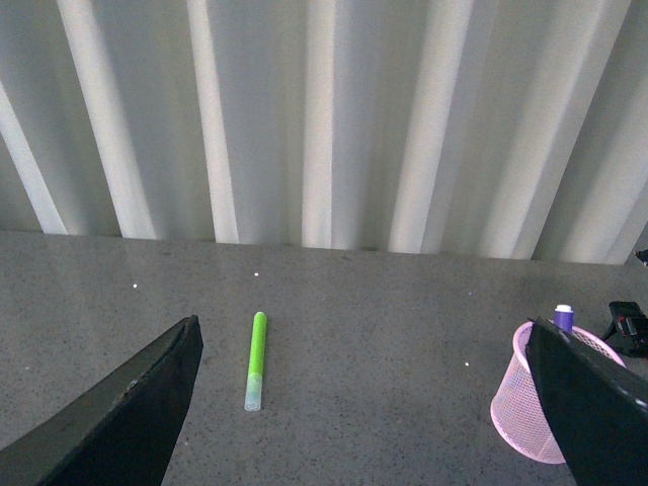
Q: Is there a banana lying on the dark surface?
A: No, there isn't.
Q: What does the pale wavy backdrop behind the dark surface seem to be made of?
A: Fabric, like a curtain.
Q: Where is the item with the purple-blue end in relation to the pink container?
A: The item with the purple-blue end is sticking up out of the pink container.
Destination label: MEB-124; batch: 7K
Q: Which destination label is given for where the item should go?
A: The destination label given is MEB-124.
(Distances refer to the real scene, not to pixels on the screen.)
Q: Any idea how far the point at (571, 376) is from the point at (342, 448)?
A: 33.1 centimetres
Q: how far is it the point at (77, 71) to the lime-green marker at pixel (255, 361)
A: 44.6 centimetres
Q: I'd like the distance from the camera to the lime-green marker at pixel (255, 361).
A: 44.1 centimetres
Q: Is it the case that the point at (342, 448) lies farther from the camera than the point at (77, 71)?
A: nope
